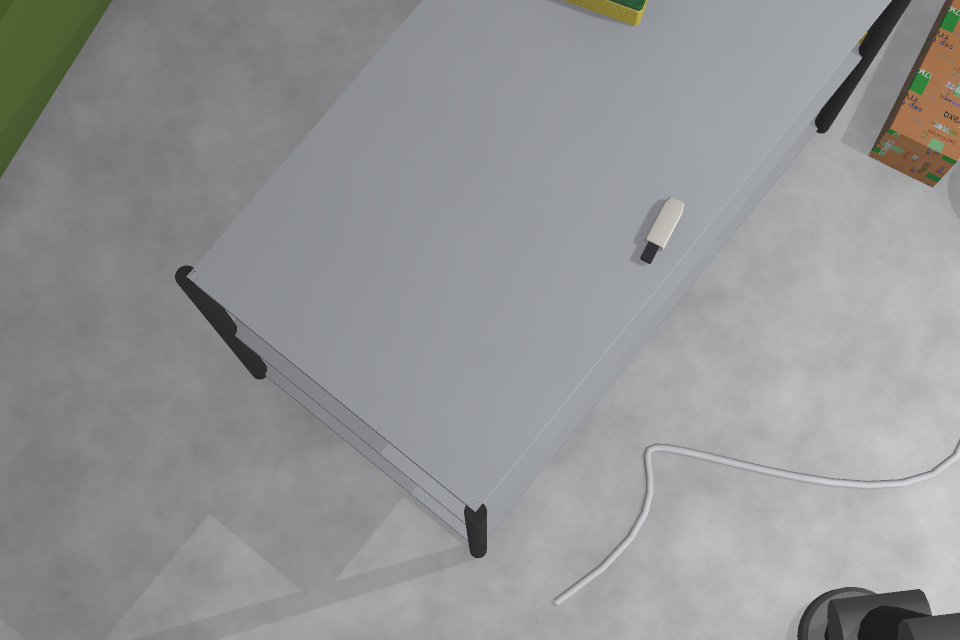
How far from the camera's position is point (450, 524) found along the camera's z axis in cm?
165.7

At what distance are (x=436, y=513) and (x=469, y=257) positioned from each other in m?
0.43

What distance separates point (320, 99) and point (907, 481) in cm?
60.9

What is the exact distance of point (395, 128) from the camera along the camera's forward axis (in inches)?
50.91

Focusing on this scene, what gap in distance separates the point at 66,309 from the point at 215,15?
0.29 m

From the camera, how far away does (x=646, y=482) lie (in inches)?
65.67

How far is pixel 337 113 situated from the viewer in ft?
4.25

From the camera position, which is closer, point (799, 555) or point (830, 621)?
point (830, 621)

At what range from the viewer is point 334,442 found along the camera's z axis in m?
1.68

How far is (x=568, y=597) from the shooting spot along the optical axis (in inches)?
65.04

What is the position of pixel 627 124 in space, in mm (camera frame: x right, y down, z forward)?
(98, -129, 1293)

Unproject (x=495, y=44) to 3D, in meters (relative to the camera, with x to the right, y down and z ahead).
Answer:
(0.010, -0.184, 1.303)

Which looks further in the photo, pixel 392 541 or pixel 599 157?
pixel 392 541

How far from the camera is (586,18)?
1.31 meters

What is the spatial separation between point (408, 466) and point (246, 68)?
0.46 metres

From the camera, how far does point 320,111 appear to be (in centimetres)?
173.1

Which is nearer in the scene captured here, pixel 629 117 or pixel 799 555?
pixel 629 117
